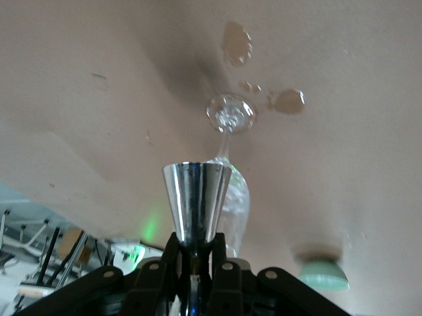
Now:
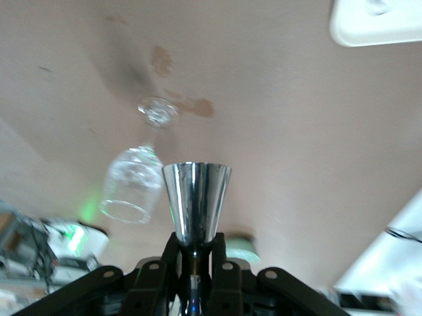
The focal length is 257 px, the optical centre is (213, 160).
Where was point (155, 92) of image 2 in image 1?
[227, 87]
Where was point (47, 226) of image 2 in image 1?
[111, 247]
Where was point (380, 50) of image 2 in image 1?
out of view
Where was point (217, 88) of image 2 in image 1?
[312, 71]
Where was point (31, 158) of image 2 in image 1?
[92, 178]
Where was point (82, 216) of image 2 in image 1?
[143, 236]
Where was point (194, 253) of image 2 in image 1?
moved
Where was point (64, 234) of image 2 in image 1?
[127, 255]
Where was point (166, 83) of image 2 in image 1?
[241, 73]
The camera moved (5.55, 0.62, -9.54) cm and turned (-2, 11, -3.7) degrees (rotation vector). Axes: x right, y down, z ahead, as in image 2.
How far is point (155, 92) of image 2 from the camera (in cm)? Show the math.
Match in image 1: (227, 87)
Lens distortion: small
With the camera's turn undone = (227, 87) rotated by (2, -11, 3.7) degrees = (182, 76)
Parallax in x = 182 - 155 = 27 px
Pixels from centre = 182 - 213 = -31 px
Depth = (focal length * move right - pixels from centre * move ahead) / parallax = (257 * 5.55 - (-31) * (-9.54)) / 27 = (1426.35 - 295.74) / 27 = 1130.61 / 27 = 41.9 cm
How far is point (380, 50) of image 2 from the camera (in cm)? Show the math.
Match in image 1: out of view, so can't triangulate
Depth by eye: about 32.6 cm
